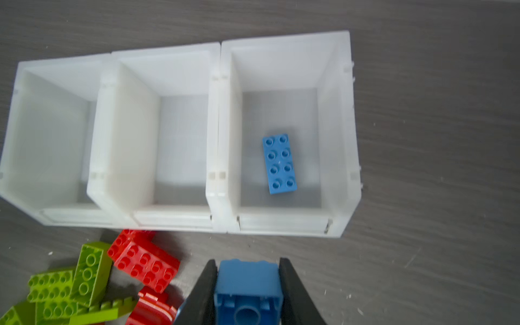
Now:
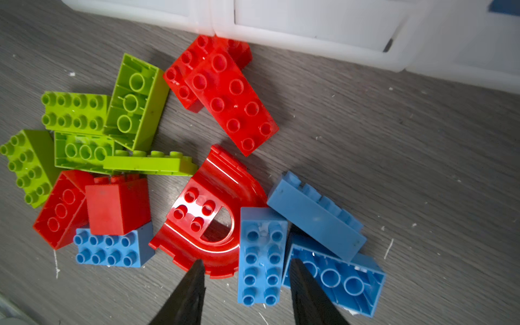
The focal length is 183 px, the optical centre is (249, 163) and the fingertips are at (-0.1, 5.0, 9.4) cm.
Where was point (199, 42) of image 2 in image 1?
[125, 232]
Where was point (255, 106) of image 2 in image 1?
[157, 266]
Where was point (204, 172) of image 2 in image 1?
[137, 310]
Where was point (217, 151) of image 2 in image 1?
[142, 294]
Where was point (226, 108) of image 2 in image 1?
[141, 272]
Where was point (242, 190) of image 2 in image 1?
[165, 314]
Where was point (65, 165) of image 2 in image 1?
[43, 323]
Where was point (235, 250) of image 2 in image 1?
out of view
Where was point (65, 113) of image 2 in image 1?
[44, 288]
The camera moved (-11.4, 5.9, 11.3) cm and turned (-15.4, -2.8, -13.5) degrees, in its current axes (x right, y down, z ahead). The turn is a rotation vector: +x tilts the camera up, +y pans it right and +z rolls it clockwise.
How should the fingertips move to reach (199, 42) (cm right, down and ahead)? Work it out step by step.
In image 1: (125, 232)
Lens distortion: small, but non-square pixels can throw off triangulation
Depth ≈ 12.8 cm
Right of the camera ≈ -3.5 cm
Down from the camera ≈ -8.0 cm
From the fingertips = (right, down, depth) − fingertips = (-3.5, -8.0, 12.8) − (-0.1, 5.0, 9.4) = (-3.4, -13.0, 3.4) cm
Is that point where the fingertips would close? no
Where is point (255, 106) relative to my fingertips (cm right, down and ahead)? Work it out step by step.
In image 1: (157, 266)
Lens distortion: small
Corrected for the turn = (157, 266) rotated by (15.4, 2.8, 13.5) degrees = (162, 188)
Shift in x = 162 − 255 = -93 px
Pixels from centre = 162 − 249 = -87 px
Depth = (focal length × move right − pixels from centre × move ahead) / shift = (183 × (-11.4) − (-87) × 11.3) / (-93) = (-2086.2 − (-983.1)) / (-93) = -1103.1 / (-93) = 11.9 cm
Right of the camera ≈ 0.4 cm
Down from the camera ≈ -3.5 cm
From the fingertips = (right, down, depth) − fingertips = (0.4, -3.5, 11.9) − (-0.1, 5.0, 9.4) = (0.5, -8.5, 2.5) cm
Is that point where the fingertips would close? no
